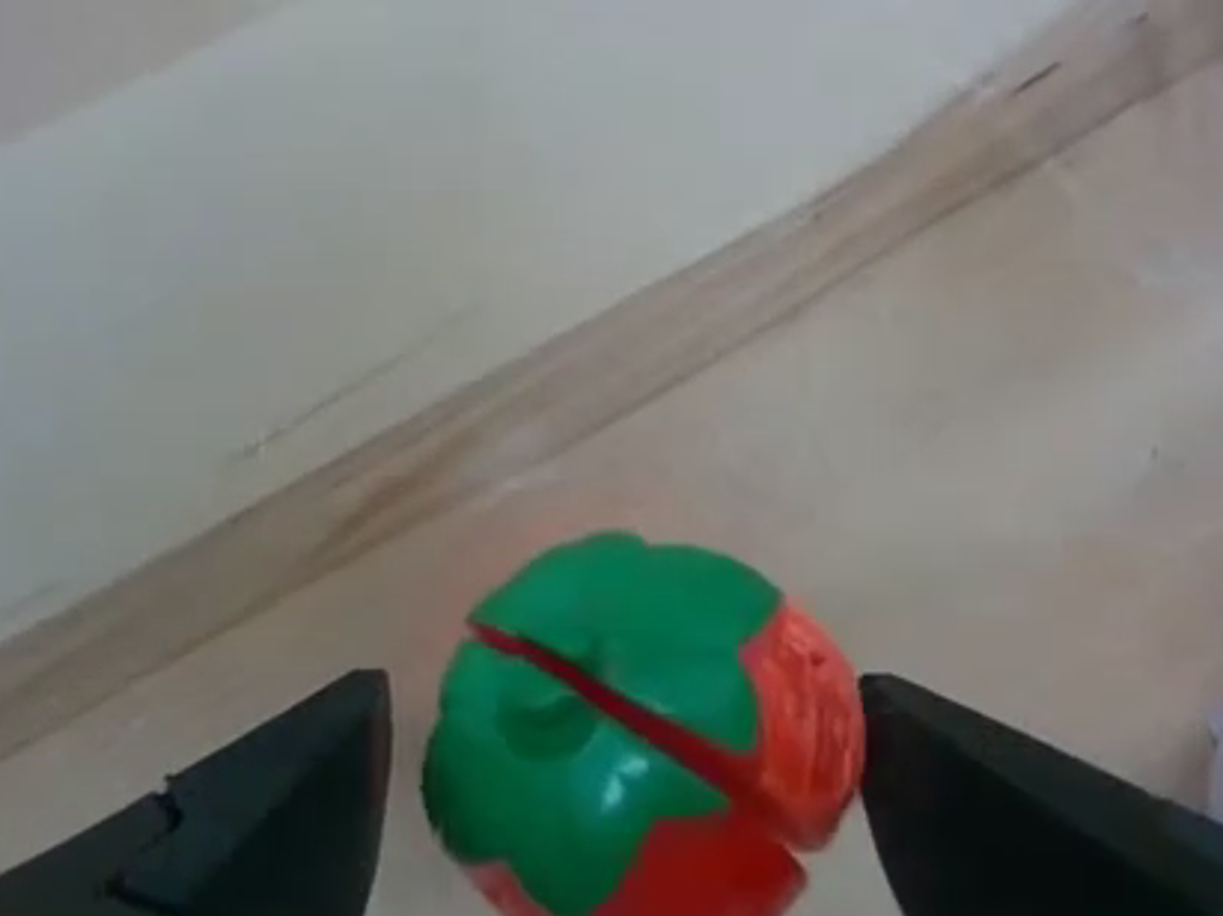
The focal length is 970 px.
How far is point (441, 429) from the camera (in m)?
0.114
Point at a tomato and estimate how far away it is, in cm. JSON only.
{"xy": [647, 753], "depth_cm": 8.4}
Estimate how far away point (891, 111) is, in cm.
11.8
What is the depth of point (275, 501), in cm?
11.1
